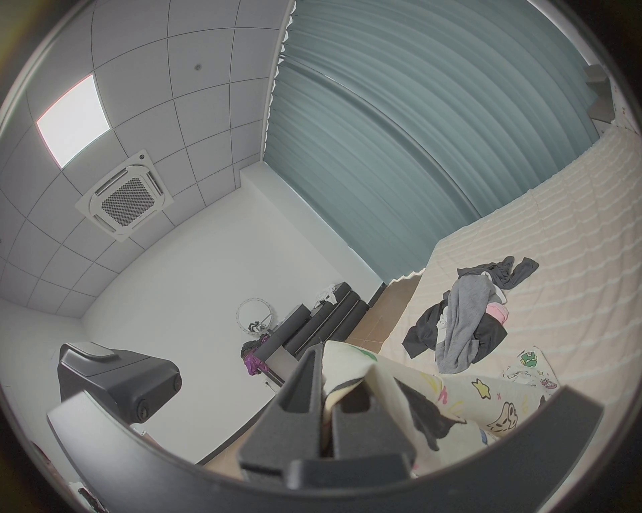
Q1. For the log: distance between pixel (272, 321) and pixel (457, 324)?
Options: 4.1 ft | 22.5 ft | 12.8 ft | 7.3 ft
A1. 7.3 ft

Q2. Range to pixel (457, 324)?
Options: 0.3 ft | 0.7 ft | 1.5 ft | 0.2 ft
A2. 1.5 ft

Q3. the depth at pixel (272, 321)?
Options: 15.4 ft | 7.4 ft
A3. 7.4 ft

